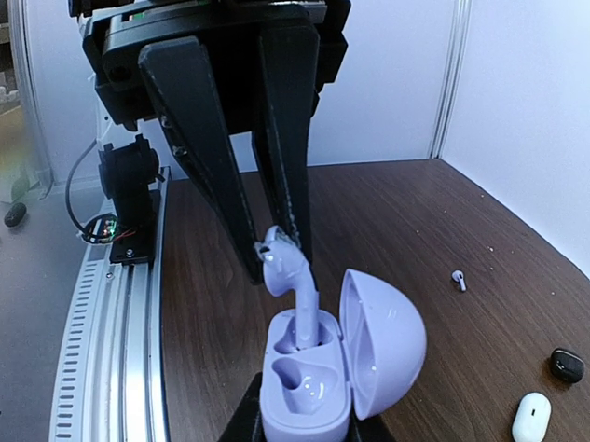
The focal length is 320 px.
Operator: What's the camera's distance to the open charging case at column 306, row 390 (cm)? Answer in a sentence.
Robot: The camera sees the open charging case at column 306, row 390 at a depth of 6.8 cm.
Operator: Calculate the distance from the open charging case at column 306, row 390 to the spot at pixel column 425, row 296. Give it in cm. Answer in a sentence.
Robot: The distance from the open charging case at column 306, row 390 to the spot at pixel column 425, row 296 is 37.3 cm.
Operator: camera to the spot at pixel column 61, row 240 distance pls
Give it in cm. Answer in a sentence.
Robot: In this image, the depth of the spot at pixel column 61, row 240 is roughly 43.3 cm.
